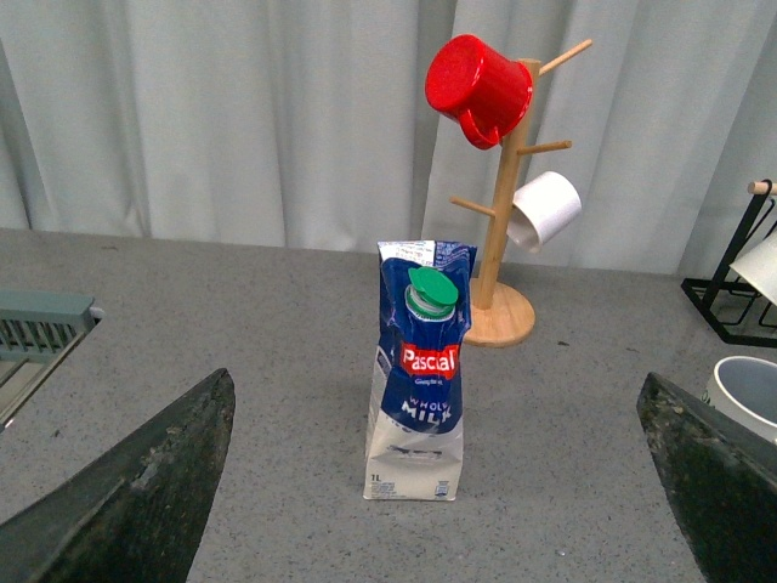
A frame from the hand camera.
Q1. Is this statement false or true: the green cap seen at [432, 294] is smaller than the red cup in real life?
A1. true

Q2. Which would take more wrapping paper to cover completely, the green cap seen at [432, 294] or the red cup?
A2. the red cup

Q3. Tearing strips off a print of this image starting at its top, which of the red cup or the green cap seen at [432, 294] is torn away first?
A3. the red cup

